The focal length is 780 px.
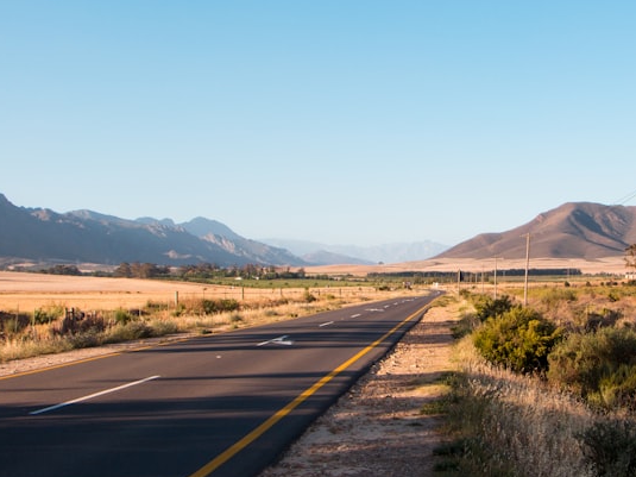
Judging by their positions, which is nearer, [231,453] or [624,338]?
[231,453]

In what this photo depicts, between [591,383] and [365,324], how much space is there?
20495 mm

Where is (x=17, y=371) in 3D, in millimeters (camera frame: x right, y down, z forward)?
(-6517, 2889, 17998)

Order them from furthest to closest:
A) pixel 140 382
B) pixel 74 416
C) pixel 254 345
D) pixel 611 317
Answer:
pixel 611 317, pixel 254 345, pixel 140 382, pixel 74 416

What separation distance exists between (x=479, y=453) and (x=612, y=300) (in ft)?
170

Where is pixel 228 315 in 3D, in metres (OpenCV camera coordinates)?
(-4.53, 3.98, 41.46)

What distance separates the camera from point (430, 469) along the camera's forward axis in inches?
344

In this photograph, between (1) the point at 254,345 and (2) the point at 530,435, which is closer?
(2) the point at 530,435

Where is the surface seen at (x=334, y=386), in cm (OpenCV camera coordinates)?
(36, 298, 1611)

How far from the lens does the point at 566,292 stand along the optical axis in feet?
208

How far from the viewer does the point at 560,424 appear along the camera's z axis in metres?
10.9

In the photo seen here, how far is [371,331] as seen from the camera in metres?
32.5

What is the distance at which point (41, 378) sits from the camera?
1658cm

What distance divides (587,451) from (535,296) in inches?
2153

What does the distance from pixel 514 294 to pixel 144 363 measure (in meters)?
57.4

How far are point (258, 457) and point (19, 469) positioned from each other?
2537mm

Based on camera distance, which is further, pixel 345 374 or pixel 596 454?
pixel 345 374

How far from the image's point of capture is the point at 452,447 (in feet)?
31.0

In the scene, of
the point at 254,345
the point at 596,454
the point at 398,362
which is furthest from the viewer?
the point at 254,345

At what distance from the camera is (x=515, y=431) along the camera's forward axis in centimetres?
970

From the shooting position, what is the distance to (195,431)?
11004 millimetres

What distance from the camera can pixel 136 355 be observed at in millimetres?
22066

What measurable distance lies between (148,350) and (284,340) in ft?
16.7
